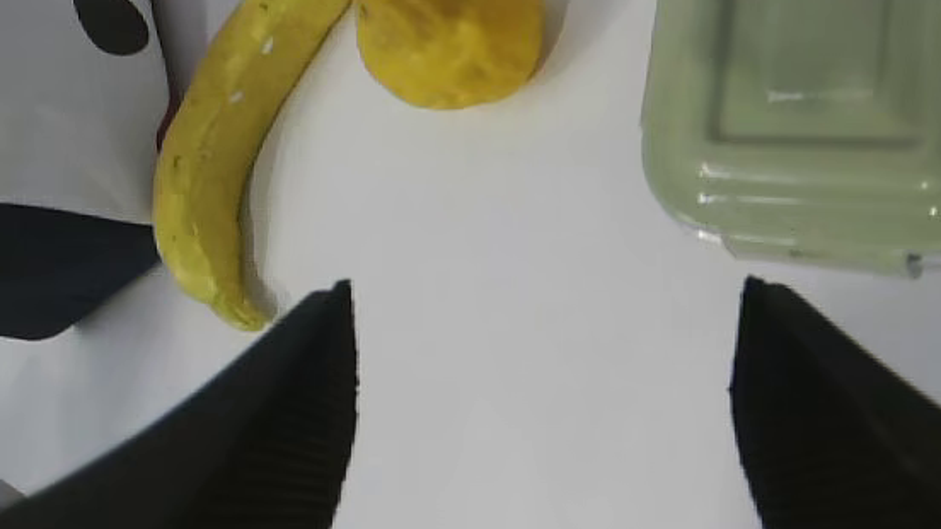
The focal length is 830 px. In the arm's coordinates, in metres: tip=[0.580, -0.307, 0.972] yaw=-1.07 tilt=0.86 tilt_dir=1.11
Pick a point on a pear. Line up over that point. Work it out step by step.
Pear: pixel (449, 16)
Going straight down, the gripper lands at: (827, 352)
Gap right in the image ~ -0.109 m
Gap up in the image ~ 0.118 m
Image right, in the arm's axes = (cos(yaw), sin(yaw)) = (cos(-1.07), sin(-1.07)) = (0.480, -0.877)
Image up, in the arm's axes = (-sin(yaw), cos(yaw)) = (0.877, 0.480)
Move = gap right * image right + gap up * image up = -0.109 * (0.480, -0.877) + 0.118 * (0.877, 0.480) = (0.051, 0.152) m
Goal = tip + move = (0.580, -0.307) + (0.051, 0.152) = (0.631, -0.155) m
Length of the move = sqrt(0.051**2 + 0.152**2) = 0.160 m
Already lined up (within 0.02 m)? 0.160 >= 0.02, so no
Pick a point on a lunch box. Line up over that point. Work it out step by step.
Lunch box: pixel (853, 23)
Going straight down, the gripper lands at: (827, 352)
Gap right in the image ~ 0.027 m
Gap up in the image ~ 0.081 m
Image right, in the arm's axes = (cos(yaw), sin(yaw)) = (cos(-1.07), sin(-1.07)) = (0.480, -0.877)
Image up, in the arm's axes = (-sin(yaw), cos(yaw)) = (0.877, 0.480)
Move = gap right * image right + gap up * image up = 0.027 * (0.480, -0.877) + 0.081 * (0.877, 0.480) = (0.084, 0.015) m
Goal = tip + move = (0.580, -0.307) + (0.084, 0.015) = (0.664, -0.292) m
Length of the move = sqrt(0.084**2 + 0.015**2) = 0.085 m
Already lined up (within 0.02 m)? 0.085 >= 0.02, so no
